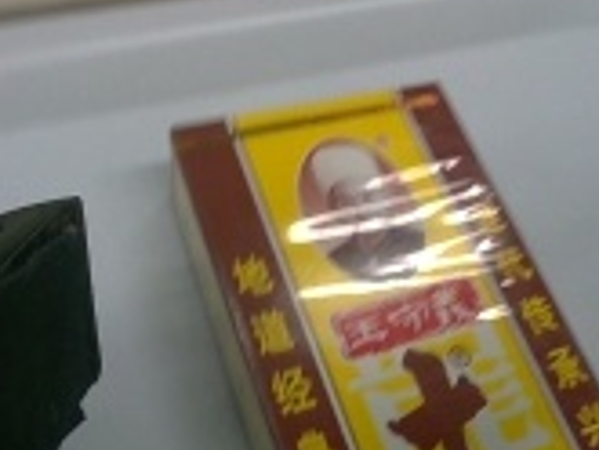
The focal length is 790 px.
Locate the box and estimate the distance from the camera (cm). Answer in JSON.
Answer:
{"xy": [437, 386], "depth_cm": 13.2}

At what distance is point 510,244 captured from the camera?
0.489 feet

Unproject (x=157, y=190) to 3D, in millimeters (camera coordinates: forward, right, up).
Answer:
(173, -30, 7)

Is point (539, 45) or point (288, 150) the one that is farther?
point (539, 45)

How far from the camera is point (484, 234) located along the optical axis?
0.150 metres

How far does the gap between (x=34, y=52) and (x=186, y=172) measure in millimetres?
63

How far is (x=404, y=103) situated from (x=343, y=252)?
0.129ft

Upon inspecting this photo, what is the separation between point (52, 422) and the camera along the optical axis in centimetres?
8.1

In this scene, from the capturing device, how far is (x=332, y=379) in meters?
0.131

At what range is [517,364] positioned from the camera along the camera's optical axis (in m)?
0.136

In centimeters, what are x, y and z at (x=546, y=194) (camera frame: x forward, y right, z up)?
(18.7, 6.0, 0.8)

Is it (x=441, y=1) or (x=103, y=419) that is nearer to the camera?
(x=103, y=419)

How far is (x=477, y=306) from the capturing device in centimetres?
14.1

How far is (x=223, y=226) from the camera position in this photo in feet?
0.472

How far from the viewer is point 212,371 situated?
0.153 metres

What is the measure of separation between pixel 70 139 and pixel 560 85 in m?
0.126

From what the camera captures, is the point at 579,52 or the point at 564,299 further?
the point at 579,52
